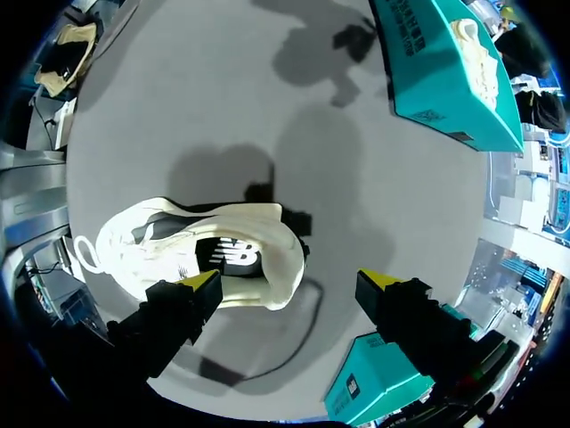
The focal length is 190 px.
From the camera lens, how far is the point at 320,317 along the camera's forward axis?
0.879 ft

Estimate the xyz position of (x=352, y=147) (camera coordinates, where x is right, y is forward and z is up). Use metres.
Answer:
(0.086, 0.228, 0.077)

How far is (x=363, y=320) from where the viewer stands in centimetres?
28.1

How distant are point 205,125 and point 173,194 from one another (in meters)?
0.098

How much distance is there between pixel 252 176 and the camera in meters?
0.222

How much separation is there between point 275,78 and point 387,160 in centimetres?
19.0

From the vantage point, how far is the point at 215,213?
0.217 metres

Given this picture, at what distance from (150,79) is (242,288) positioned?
311mm

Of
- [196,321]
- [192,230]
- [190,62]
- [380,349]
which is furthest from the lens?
[380,349]

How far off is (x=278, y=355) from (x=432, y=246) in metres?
0.356

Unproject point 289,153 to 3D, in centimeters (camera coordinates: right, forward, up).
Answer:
(0.3, 22.2, 6.3)

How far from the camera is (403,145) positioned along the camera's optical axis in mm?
235

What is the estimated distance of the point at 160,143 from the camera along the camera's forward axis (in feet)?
0.657

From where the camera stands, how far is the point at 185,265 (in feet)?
0.449

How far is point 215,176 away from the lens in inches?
8.56

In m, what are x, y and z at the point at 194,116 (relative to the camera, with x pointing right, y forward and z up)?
(-0.117, 0.201, 0.114)

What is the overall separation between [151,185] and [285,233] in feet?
0.635

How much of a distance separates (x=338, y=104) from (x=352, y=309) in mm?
317

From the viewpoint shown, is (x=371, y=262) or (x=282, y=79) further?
(x=371, y=262)

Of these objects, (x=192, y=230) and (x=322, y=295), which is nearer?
(x=192, y=230)

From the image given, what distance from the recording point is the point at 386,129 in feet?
0.749

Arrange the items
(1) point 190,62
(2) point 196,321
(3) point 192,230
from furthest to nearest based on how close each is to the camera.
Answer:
(1) point 190,62, (3) point 192,230, (2) point 196,321

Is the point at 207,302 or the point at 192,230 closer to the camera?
the point at 207,302
